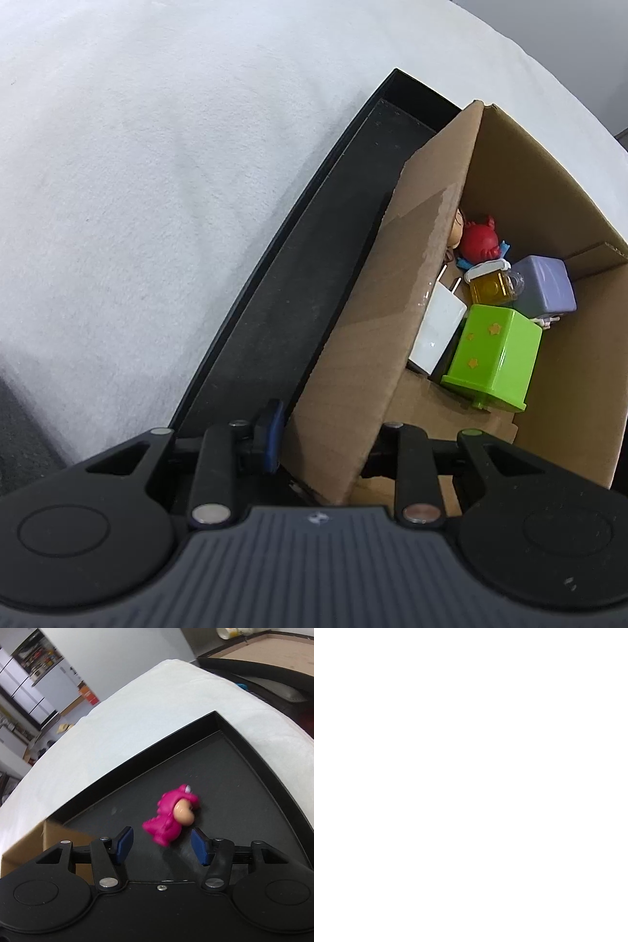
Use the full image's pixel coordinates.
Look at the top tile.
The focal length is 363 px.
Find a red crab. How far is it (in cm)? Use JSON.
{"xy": [478, 238], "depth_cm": 21.1}
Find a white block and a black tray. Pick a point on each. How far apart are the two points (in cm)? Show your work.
White block: at (438, 333), depth ≈ 19.9 cm
Black tray: at (284, 289), depth ≈ 19.7 cm
Offset in the image plane ≈ 9.0 cm
Depth offset = 19.9 - 19.7 = 0.2 cm
Distance = sqrt(offset in the image plane^2 + depth offset^2) = sqrt(9.0^2 + 0.2^2) = 9.0 cm
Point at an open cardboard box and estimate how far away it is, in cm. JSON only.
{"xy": [418, 270], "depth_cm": 12.1}
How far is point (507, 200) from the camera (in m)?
0.200
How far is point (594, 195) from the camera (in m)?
0.329
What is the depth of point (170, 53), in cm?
20.9
